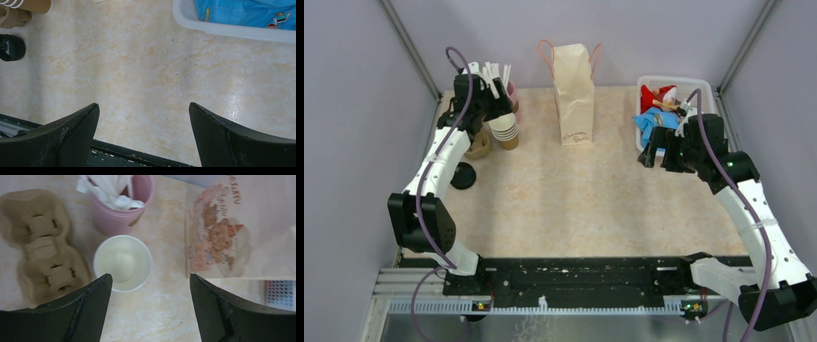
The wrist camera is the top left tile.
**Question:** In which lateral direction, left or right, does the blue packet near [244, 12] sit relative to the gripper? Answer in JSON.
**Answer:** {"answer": "right"}

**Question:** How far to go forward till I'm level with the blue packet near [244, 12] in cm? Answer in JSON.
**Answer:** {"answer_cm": 18.6}

